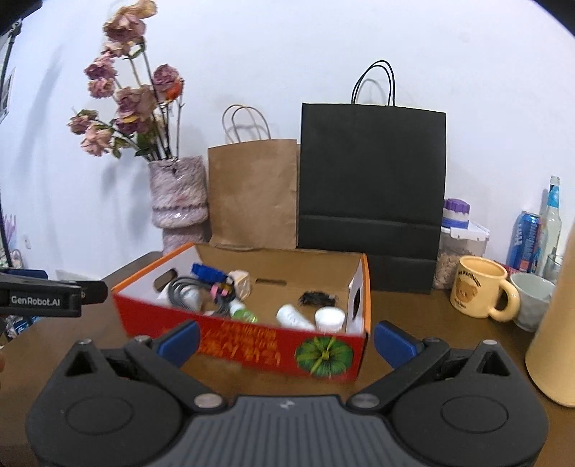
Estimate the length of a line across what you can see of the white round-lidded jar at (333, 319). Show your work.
True size: about 4.1 cm
Opposite edges: (314, 319), (345, 319)
Size in pixels = 345 - 314 = 31 px
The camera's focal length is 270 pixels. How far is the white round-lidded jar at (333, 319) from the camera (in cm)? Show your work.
Depth = focal length * true size / size in pixels = 270 * 4.1 / 31 = 35.7 cm
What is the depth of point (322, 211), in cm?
45.2
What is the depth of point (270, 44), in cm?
44.8
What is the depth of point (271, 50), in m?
0.454
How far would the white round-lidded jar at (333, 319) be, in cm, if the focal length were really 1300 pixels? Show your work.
Depth = focal length * true size / size in pixels = 1300 * 4.1 / 31 = 171.9 cm
